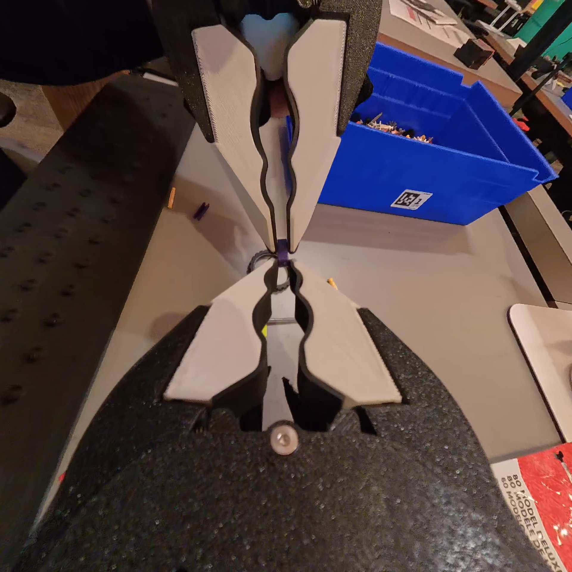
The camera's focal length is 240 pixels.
1. Under 0.18 m from the camera, the spot at 159,203? Reply YES or NO.
NO
2. What distance is the spot at 60,148 from the camera at?
It's roughly 0.213 m from the lens.
3. Please compute the straight-line distance between the spot at 48,80 and the spot at 72,444.
I'd say 0.306 m.
